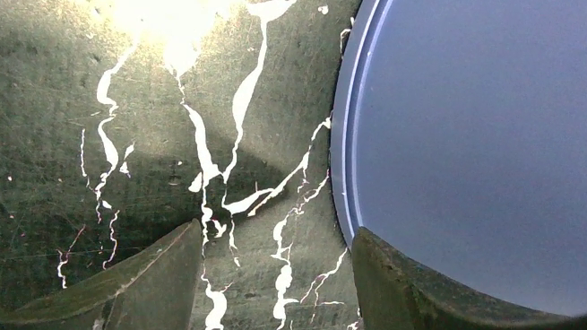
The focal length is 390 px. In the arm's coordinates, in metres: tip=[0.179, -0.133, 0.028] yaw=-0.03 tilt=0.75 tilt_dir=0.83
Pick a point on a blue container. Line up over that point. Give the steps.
Blue container: at (499, 127)
Where the gripper would land: (255, 217)
Offset right in the picture ≈ 0.065 m
Offset up in the picture ≈ 0.041 m
Picture right, in the arm's axes = (cos(yaw), sin(yaw)) = (cos(-0.03), sin(-0.03)) = (1.000, -0.030)
Picture up, in the arm's axes = (-sin(yaw), cos(yaw)) = (0.030, 1.000)
Move = offset right × picture right + offset up × picture up = 0.065 × (1.000, -0.030) + 0.041 × (0.030, 1.000) = (0.066, 0.039) m
Target = tip + move = (0.179, -0.133) + (0.066, 0.039) = (0.245, -0.094) m
Length of the move = √(0.066² + 0.039²) = 0.077 m
Lined up already (within 0.02 m)? 0.077 ≥ 0.02, so no
